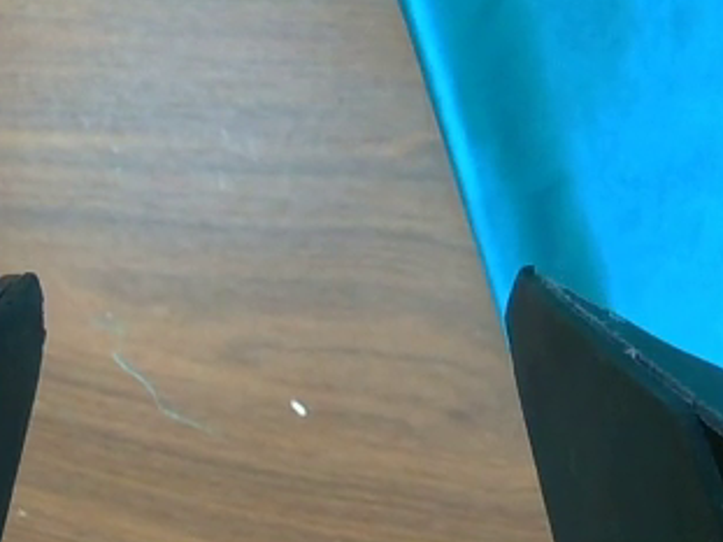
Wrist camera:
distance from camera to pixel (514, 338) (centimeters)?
15.3 centimetres

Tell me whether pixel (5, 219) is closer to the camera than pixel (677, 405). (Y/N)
N

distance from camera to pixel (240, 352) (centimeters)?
30.5 centimetres

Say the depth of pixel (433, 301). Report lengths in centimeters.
28.2 centimetres

